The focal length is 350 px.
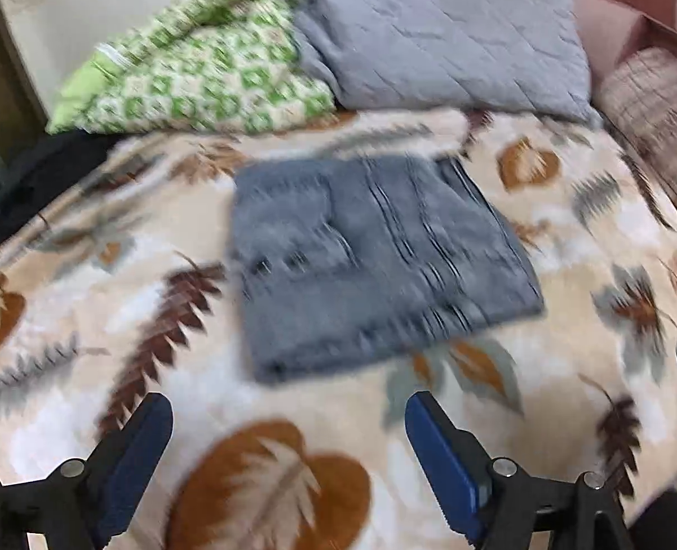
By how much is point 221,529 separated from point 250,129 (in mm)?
505

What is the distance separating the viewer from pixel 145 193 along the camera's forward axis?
1.312ft

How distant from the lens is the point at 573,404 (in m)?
0.208

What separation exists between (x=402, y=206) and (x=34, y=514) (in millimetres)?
286

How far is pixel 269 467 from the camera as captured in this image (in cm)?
19.2

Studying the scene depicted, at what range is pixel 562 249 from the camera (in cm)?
31.4

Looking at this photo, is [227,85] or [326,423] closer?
[326,423]

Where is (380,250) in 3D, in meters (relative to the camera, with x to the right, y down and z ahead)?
(0.029, -0.017, 0.241)

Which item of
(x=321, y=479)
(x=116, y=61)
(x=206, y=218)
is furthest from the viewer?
(x=116, y=61)

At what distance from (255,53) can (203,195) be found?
25.4 centimetres

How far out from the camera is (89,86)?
455 millimetres

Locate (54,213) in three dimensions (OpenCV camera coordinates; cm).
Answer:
(-41.4, -10.4, 38.8)

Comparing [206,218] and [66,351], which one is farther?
[206,218]

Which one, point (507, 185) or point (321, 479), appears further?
point (507, 185)

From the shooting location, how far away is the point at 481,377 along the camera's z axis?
23.1cm

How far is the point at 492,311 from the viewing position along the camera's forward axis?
0.229 meters

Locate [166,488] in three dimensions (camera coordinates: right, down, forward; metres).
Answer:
(-0.110, 0.140, 0.177)

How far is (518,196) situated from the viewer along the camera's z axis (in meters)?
0.387

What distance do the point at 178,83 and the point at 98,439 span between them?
0.506 metres

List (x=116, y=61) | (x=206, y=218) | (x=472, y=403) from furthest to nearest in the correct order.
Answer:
(x=116, y=61), (x=206, y=218), (x=472, y=403)

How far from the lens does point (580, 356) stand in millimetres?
233

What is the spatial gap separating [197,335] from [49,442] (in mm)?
165

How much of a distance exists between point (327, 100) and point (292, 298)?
42.1cm
